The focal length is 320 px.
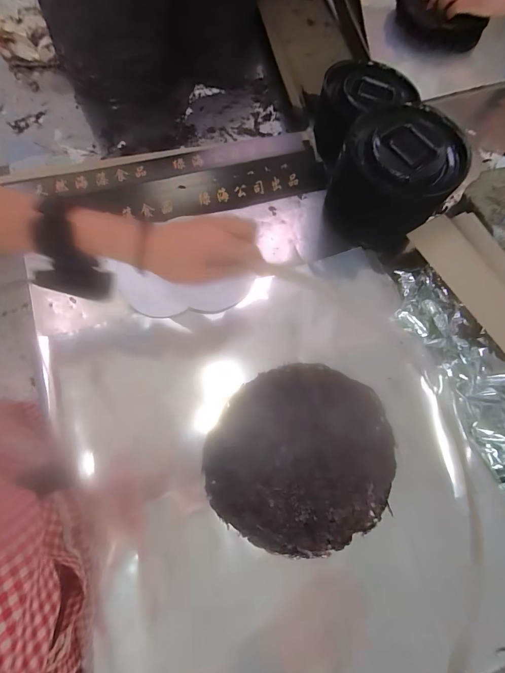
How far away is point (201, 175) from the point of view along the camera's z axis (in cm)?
50.6

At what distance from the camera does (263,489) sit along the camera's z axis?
351 millimetres

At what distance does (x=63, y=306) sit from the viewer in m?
0.449

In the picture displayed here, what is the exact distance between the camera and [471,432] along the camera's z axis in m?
0.392

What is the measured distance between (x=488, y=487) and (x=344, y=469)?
0.187 meters

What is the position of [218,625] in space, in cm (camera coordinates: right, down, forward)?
(-3.7, 31.6, 34.6)

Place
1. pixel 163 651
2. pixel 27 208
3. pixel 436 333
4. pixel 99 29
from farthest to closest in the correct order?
pixel 99 29 > pixel 436 333 > pixel 163 651 > pixel 27 208

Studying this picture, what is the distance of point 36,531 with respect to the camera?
229 millimetres

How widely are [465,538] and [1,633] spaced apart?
1.450 ft

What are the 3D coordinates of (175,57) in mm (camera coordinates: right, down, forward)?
(-135, -489, 554)

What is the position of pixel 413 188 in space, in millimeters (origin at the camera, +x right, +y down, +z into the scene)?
(201, -185, 395)

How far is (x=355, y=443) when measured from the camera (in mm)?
369

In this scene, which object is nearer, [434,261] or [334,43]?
[434,261]

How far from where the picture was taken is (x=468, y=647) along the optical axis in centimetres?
32.2

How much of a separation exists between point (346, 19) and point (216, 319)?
625mm

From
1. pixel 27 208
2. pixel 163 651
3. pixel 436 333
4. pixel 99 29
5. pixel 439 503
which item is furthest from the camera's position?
pixel 99 29

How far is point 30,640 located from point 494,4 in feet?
3.620

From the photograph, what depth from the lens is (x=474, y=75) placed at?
0.708 metres

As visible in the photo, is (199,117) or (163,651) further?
(199,117)

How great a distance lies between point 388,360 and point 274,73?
59.4 cm

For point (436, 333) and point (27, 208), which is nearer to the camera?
point (27, 208)

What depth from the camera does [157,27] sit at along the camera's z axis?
50.9 centimetres

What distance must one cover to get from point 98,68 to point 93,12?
0.071 metres
